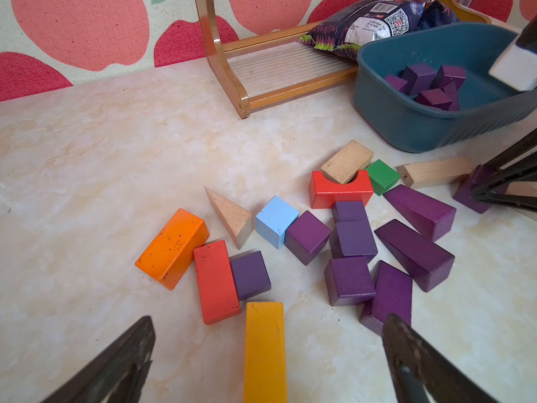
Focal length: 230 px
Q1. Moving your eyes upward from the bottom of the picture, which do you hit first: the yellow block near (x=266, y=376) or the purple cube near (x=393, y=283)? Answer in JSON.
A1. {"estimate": "the yellow block"}

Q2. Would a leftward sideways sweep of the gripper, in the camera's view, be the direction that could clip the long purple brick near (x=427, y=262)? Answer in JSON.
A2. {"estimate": "no"}

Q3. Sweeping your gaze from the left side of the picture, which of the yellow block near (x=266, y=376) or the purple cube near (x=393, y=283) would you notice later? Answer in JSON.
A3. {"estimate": "the purple cube"}

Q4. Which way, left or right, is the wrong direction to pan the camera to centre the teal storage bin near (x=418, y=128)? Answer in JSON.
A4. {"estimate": "left"}

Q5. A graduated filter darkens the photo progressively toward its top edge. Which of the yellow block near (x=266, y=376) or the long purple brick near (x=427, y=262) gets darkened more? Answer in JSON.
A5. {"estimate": "the long purple brick"}

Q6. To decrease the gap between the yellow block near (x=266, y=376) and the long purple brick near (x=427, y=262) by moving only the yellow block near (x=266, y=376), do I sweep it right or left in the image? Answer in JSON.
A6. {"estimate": "right"}

